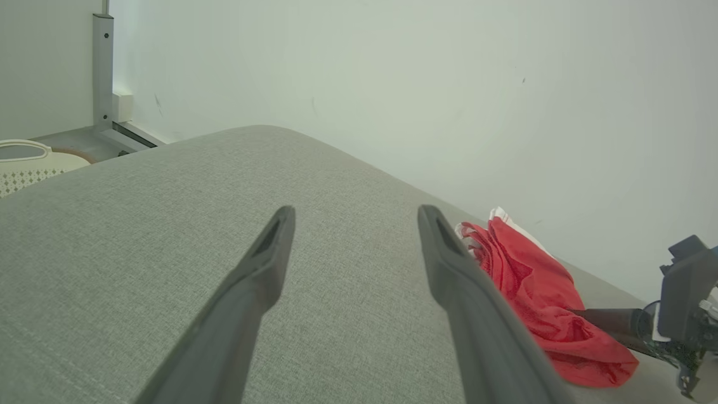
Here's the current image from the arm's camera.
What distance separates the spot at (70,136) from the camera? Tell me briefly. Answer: Looks like 77.5 cm.
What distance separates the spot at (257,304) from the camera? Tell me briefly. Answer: Looks like 7.3 cm.
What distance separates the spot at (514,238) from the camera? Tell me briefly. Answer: Looks like 35.3 cm.
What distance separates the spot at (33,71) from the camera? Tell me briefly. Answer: Looks like 63.6 cm.
